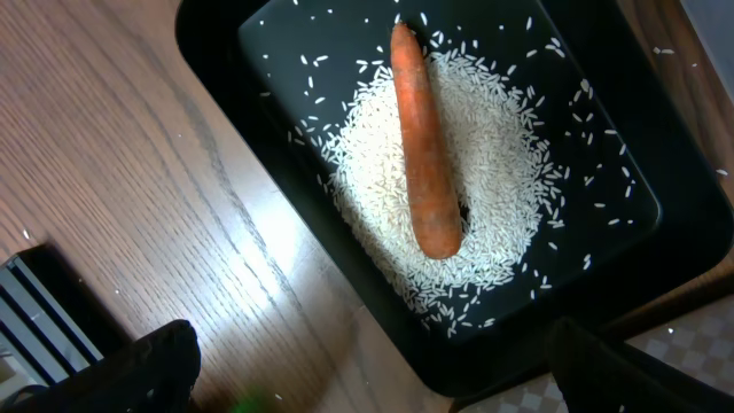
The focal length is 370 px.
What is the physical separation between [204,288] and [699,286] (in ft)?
1.08

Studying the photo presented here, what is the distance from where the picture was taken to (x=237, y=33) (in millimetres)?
225

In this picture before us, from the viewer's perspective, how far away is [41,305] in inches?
10.30

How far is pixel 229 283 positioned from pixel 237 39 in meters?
0.16

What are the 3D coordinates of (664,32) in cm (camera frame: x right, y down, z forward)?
(16.5, -9.8, 20.7)

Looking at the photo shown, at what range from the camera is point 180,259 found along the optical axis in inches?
10.30

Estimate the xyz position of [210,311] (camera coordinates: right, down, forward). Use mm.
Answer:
(-115, 75, 268)

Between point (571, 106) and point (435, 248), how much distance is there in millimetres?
116

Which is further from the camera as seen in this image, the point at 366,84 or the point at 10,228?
the point at 10,228

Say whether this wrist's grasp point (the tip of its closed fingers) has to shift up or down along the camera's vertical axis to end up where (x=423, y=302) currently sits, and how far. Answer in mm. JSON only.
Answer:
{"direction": "down", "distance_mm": 30}

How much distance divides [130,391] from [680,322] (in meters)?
0.30

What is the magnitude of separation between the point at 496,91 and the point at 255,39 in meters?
0.15

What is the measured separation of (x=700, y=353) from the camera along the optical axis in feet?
0.79

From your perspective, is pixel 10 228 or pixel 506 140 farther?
pixel 10 228

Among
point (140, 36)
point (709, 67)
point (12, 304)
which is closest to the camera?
point (709, 67)

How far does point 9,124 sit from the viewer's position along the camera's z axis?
253 millimetres

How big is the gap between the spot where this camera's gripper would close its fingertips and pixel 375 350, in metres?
0.18

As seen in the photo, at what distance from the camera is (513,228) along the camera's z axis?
23.4 cm

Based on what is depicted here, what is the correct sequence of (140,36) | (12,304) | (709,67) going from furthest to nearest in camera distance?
1. (12,304)
2. (140,36)
3. (709,67)

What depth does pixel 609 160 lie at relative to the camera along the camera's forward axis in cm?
22.2

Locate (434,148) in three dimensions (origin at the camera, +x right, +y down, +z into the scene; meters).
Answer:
(0.036, -0.033, 0.208)

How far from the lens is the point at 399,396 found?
0.27m

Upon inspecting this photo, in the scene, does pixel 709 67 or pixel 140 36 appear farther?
pixel 140 36

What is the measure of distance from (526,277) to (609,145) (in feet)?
0.31

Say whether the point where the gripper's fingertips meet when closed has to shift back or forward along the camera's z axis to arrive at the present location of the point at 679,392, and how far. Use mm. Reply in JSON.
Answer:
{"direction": "back", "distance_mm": 38}

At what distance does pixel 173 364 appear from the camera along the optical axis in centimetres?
8.5

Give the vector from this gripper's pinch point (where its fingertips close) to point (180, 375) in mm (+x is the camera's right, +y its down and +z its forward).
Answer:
(-44, 7, -7)
